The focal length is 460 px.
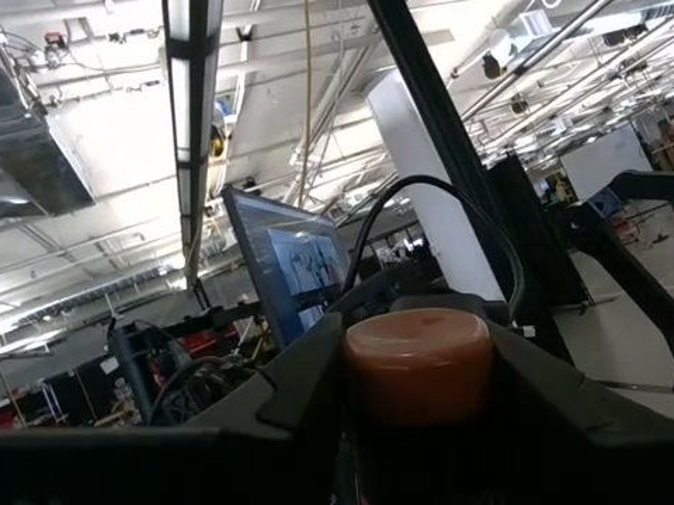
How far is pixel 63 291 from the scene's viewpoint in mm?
5223

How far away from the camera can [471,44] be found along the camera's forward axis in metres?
4.35

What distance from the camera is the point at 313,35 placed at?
327.8cm

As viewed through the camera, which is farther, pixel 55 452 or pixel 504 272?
pixel 504 272

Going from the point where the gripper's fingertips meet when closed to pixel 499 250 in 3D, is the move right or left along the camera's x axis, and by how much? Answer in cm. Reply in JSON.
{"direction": "right", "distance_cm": 17.4}

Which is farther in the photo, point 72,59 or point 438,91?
point 72,59

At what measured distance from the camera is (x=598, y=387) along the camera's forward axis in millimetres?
68

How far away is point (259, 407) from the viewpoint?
6.5 cm

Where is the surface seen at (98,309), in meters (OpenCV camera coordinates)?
(-2.728, 0.657, 5.384)

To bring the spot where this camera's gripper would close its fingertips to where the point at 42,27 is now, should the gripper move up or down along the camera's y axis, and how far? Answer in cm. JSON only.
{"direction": "up", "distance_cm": 118.7}

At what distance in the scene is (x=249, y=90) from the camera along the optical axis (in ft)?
12.08

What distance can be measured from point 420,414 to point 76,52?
10.248 ft

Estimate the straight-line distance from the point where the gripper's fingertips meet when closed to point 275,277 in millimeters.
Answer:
721

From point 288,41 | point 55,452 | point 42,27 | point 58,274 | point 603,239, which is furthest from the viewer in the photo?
point 58,274

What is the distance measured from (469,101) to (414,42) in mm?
5041

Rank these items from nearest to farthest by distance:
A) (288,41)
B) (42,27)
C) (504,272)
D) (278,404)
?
(278,404)
(504,272)
(42,27)
(288,41)

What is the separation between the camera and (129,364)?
0.94 metres

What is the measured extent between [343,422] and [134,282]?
584.8 centimetres

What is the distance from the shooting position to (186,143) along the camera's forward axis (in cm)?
268.6

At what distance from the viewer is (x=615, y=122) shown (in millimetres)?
5491

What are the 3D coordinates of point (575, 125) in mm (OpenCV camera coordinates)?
(3012, -1608, 5556)

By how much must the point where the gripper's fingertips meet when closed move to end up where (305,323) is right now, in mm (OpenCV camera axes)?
(-75, 114, 753)

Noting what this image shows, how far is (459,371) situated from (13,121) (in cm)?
304.0

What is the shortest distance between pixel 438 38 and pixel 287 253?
3.80m

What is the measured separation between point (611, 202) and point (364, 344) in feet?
2.24

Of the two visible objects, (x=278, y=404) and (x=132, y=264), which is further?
(x=132, y=264)

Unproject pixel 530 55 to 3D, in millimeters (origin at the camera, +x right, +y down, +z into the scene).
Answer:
(1872, -1912, 4287)
